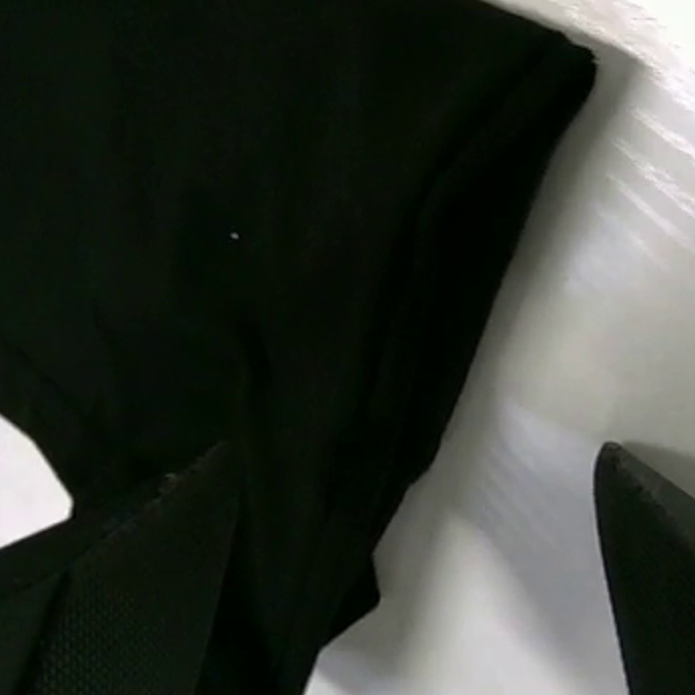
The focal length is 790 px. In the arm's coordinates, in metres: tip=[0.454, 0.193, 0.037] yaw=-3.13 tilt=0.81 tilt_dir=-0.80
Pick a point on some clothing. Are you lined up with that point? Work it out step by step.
Clothing: at (173, 167)
Spot straight below the gripper: (477, 423)
Error right in the image ~ -0.082 m
Error up in the image ~ 0.049 m
Image right, in the arm's axes = (cos(yaw), sin(yaw)) = (cos(-3.13), sin(-3.13)) = (-1.000, -0.012)
Image up, in the arm's axes = (-sin(yaw), cos(yaw)) = (0.012, -1.000)
Move = error right * image right + error up * image up = -0.082 * (-1.000, -0.012) + 0.049 * (0.012, -1.000) = (0.083, -0.048) m
Target = tip + move = (0.454, 0.193) + (0.083, -0.048) = (0.537, 0.145) m
Length of the move = sqrt(0.083**2 + (-0.048)**2) = 0.096 m
Lined up (within 0.02 m)? 0.096 >= 0.02, so no
